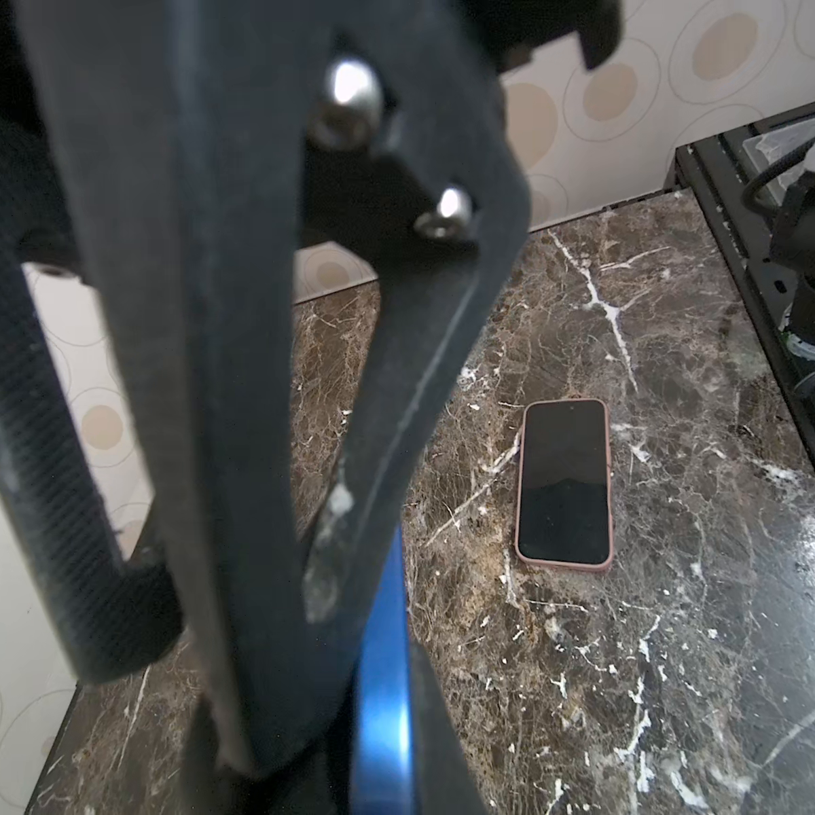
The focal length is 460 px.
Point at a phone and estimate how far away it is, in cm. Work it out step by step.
Location: (564, 485)
Opposite edges: (564, 400), (564, 566)
Apparent size = 566 - 400 = 166 px
Physical size: about 14.9 cm
Depth = focal length * physical size / apparent size = 460 * 14.9 / 166 = 41.3 cm
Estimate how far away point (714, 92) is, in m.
0.523
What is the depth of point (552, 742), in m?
0.312
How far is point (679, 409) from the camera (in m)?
0.396
